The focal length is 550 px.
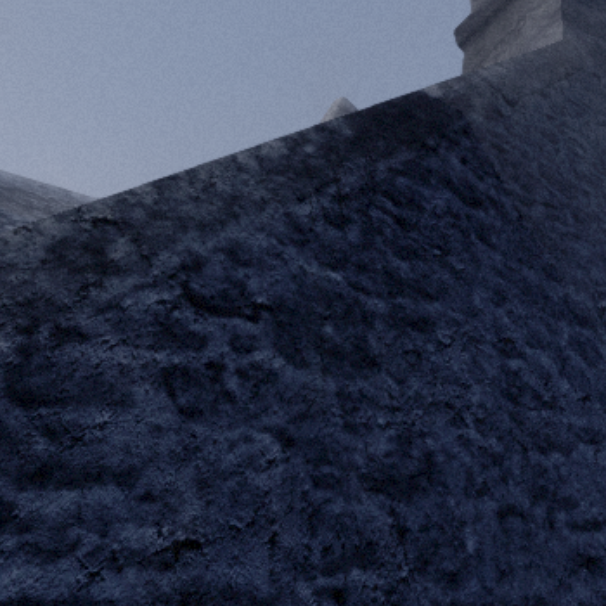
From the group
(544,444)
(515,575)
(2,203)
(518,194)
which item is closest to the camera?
(515,575)

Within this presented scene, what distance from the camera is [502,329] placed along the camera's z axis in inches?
104

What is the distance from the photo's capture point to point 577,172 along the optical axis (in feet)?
11.5

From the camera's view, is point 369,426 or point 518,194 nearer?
point 369,426

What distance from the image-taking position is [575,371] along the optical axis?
2.86 metres

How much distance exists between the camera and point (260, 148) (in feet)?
7.57

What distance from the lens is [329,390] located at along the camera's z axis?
2.05m

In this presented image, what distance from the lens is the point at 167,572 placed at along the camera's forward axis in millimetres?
1630

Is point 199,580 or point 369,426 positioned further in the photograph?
point 369,426

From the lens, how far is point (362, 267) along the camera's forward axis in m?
2.30

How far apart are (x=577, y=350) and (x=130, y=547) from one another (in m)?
2.40

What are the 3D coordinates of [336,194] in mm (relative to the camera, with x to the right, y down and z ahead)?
(154, -469, 2336)

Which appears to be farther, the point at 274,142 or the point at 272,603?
the point at 274,142

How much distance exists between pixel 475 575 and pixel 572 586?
1.96 ft

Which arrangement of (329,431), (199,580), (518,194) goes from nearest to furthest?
(199,580)
(329,431)
(518,194)

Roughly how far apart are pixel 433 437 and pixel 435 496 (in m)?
0.22

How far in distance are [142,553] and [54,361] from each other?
0.58 metres

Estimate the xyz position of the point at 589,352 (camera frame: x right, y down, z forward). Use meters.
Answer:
(1.61, 0.27, 2.98)

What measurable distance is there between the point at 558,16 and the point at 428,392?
389 centimetres

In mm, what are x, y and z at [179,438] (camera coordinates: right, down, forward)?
(-358, 398, 1741)

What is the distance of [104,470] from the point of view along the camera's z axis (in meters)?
1.62

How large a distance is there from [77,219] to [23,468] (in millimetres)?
759

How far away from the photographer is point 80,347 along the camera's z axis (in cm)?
167
